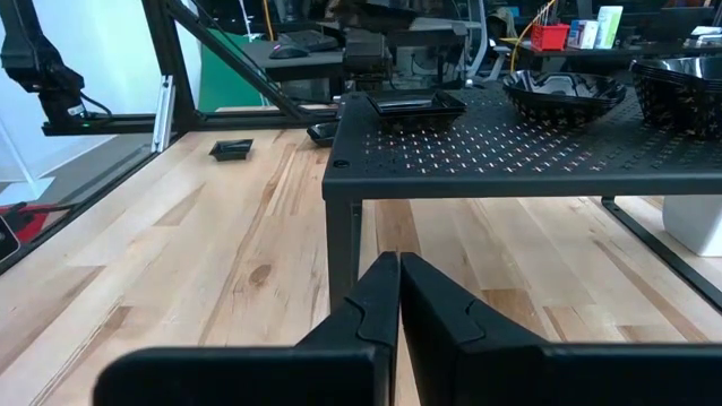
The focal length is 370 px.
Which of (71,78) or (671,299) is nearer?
(671,299)

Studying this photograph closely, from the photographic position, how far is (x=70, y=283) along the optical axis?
0.331 metres

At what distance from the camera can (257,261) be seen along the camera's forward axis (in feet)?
1.160

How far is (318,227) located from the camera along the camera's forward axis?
404mm

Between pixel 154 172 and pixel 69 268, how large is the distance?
0.225 m

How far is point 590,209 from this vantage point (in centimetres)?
42.5

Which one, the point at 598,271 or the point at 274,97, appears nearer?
the point at 598,271

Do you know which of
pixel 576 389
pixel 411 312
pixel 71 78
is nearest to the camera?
pixel 576 389

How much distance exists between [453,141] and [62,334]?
0.323 m

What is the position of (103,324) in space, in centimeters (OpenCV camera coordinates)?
(-20.2, 9.5, 28.8)

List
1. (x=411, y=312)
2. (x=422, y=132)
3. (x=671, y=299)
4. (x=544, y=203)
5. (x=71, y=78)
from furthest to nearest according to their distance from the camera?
(x=71, y=78) > (x=544, y=203) > (x=671, y=299) > (x=422, y=132) > (x=411, y=312)

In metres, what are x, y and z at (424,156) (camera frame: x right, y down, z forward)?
(0.038, -0.027, 0.217)

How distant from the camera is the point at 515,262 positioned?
1.125 ft

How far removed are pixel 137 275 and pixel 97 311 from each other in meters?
0.046

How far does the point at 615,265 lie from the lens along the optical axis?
0.336 m

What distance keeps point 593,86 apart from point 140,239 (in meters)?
0.450

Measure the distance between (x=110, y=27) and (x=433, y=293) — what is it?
110.88 inches

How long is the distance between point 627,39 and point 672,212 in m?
2.796

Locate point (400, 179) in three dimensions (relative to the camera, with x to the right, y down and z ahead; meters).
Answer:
(0.021, -0.013, 0.194)

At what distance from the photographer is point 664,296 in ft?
0.979

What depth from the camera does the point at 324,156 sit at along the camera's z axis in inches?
22.85

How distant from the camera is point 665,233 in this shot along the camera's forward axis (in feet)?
1.230

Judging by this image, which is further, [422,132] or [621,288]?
[621,288]
